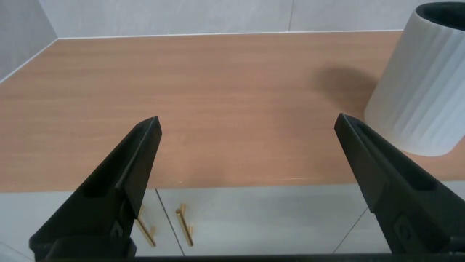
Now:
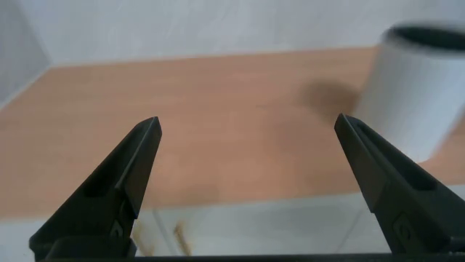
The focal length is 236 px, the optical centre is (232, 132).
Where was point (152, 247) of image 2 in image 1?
[153, 228]
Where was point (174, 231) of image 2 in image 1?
[177, 212]
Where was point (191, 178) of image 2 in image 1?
[196, 159]
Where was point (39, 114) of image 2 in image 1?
[44, 87]
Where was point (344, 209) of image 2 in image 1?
[352, 200]
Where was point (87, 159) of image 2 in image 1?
[90, 135]
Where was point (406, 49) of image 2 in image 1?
[439, 29]
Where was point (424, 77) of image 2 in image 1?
[456, 61]
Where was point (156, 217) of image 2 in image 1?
[158, 197]
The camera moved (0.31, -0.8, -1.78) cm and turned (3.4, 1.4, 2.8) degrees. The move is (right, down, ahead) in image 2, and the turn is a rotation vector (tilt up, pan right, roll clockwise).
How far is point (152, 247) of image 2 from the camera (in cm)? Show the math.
Same point in image 1: (153, 228)
Lens distortion: small
Without the rotation = (153, 228) rotated by (-3.4, -1.4, -2.8) degrees = (150, 250)
Disparity in y = 250 - 247 = 3 px, too small to triangulate
Estimated depth ≈ 46.8 cm
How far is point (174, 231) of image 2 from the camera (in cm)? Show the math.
Same point in image 1: (177, 212)
Lens distortion: small
Without the rotation = (177, 212) rotated by (-3.4, -1.4, -2.8) degrees = (174, 231)
Disparity in x = 174 - 174 = 0 px, too small to triangulate
Estimated depth ≈ 42.7 cm
